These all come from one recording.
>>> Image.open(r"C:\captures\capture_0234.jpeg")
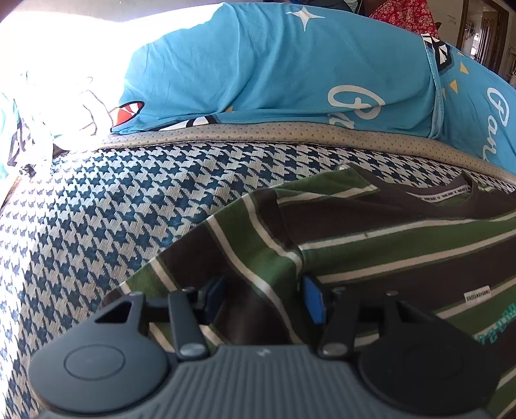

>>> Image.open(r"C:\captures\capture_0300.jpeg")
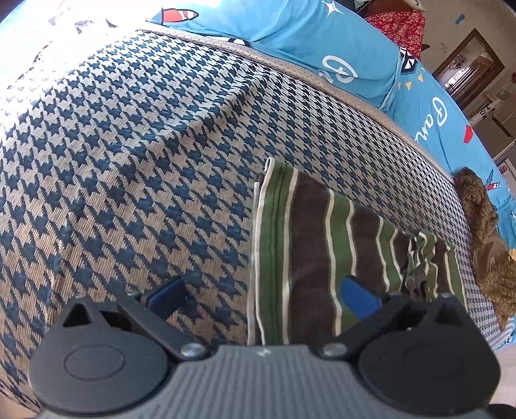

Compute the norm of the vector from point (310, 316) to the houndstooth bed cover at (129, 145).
20.9cm.
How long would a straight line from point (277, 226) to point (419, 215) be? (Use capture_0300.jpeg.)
30.8cm.
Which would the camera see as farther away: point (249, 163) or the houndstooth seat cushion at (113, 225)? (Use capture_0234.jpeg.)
Point (249, 163).
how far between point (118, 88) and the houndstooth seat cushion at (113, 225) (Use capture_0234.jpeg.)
22.3cm.
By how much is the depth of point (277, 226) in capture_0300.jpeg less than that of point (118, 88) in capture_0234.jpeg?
6.1cm.
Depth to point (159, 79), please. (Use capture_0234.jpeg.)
26.2cm.
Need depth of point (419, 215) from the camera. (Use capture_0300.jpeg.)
36.1cm.
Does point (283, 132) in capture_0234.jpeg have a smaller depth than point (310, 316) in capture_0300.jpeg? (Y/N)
N.
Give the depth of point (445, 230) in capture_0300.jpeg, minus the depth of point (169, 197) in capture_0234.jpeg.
18.5cm.
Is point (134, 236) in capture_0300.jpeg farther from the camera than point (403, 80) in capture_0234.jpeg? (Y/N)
N.
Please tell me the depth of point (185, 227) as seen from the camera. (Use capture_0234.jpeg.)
18.6cm.
